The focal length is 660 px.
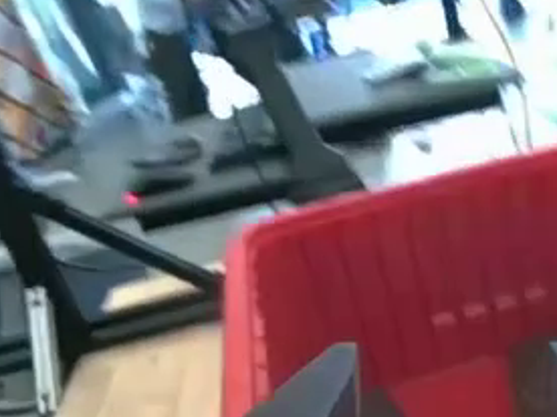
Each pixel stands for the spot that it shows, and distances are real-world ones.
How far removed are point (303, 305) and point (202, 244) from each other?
581 millimetres

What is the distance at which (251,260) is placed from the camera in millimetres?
540

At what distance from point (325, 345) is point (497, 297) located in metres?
0.175

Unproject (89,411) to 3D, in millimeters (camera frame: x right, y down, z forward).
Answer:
(-210, 233, 778)

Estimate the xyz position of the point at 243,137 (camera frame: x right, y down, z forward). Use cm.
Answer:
(-6.4, -14.0, 136.6)

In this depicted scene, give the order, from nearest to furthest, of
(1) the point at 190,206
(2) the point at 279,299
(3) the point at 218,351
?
(2) the point at 279,299
(3) the point at 218,351
(1) the point at 190,206

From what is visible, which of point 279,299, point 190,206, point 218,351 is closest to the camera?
point 279,299

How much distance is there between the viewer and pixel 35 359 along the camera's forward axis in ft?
2.735

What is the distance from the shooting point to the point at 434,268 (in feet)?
1.999

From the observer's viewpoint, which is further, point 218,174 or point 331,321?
point 218,174

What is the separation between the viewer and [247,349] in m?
0.403

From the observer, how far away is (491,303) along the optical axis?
62.0 cm

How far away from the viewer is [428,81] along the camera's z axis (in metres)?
1.178

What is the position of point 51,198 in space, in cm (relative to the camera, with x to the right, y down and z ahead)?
(-26.2, -1.0, 83.5)

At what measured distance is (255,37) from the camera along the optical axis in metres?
0.926

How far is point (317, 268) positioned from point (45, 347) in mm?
410

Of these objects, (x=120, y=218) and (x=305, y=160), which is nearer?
(x=305, y=160)

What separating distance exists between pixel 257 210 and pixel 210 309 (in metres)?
0.350

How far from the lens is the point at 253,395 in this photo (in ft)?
1.189

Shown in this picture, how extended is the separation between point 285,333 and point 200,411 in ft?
0.701

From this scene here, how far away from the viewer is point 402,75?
4.110ft

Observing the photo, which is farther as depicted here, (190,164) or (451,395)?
(190,164)

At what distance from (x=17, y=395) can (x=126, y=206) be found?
0.413m
